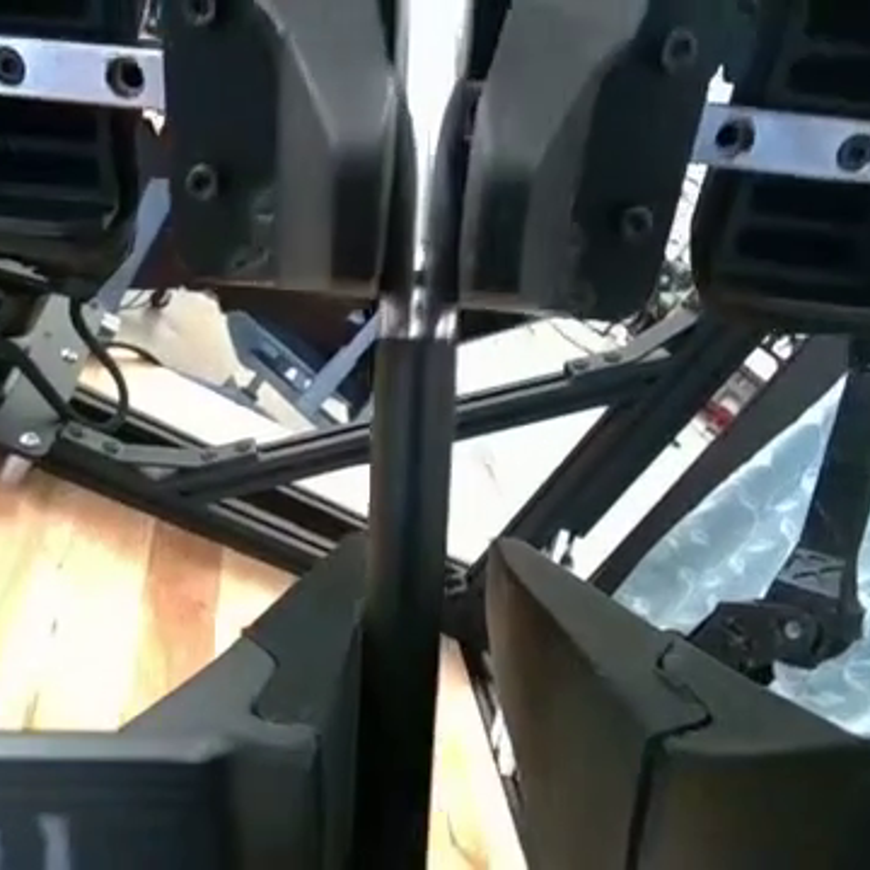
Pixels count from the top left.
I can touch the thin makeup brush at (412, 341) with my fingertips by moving 0.6 cm to the left, 3.8 cm up and 1.8 cm back.
